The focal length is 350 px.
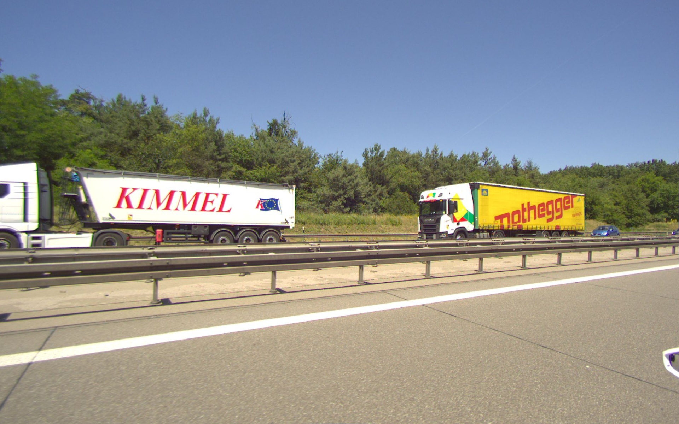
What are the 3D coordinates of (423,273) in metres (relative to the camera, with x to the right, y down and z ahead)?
(2.01, 1.40, 8.63)

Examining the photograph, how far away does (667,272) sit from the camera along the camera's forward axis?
9879 mm

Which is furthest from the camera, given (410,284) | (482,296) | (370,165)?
(370,165)

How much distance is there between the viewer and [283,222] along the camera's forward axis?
20237 mm

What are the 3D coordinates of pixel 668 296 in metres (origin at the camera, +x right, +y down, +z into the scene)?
(6.39, 1.54, 6.80)

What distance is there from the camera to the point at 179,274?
5493mm

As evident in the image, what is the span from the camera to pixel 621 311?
221 inches

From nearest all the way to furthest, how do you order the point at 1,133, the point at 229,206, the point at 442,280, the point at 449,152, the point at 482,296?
the point at 482,296 → the point at 442,280 → the point at 229,206 → the point at 1,133 → the point at 449,152

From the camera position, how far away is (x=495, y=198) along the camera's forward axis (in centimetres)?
2331

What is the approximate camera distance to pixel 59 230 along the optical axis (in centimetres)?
1501

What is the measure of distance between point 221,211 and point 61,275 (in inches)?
552

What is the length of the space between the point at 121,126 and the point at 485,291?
44.3m

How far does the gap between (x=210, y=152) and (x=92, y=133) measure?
1199cm

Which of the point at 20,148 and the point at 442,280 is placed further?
the point at 20,148

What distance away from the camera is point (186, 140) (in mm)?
32617

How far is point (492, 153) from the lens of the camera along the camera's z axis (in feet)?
247

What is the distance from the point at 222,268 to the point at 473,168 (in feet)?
227

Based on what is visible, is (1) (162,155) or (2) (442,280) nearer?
(2) (442,280)

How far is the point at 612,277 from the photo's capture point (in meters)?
8.87

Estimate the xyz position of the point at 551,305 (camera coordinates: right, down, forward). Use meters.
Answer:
(3.51, 1.48, 5.86)

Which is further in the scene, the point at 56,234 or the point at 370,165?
the point at 370,165

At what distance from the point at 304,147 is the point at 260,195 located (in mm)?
35810

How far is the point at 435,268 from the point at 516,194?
1787 centimetres
